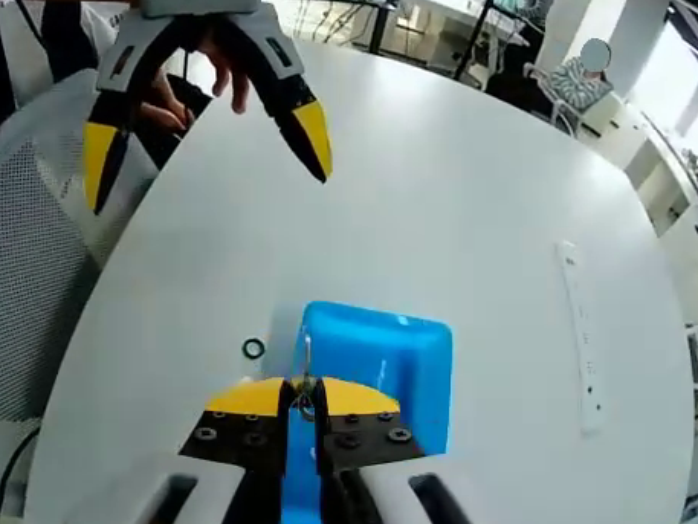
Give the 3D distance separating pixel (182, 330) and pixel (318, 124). 20.3 cm.
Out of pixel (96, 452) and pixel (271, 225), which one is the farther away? Pixel (271, 225).
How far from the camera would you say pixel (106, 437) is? 17.9 cm.
